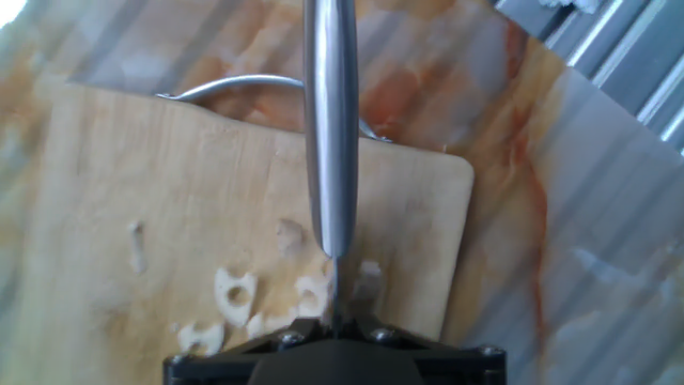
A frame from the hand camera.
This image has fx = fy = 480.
Input: How far off is the spot at pixel (283, 210) from whoever took this picture?
A) 27.0 centimetres
B) 46.2 centimetres
C) 15.8 centimetres
D) 9.2 centimetres
Output: A
Input: How far is the spot at pixel (293, 24) from where the picture was taken?
A) 16.3 centimetres
B) 9.6 centimetres
C) 27.7 centimetres
Output: C
Input: The spot at pixel (393, 283) and the spot at pixel (400, 28): distance?
A) 27.2 centimetres
B) 14.9 centimetres
Output: B
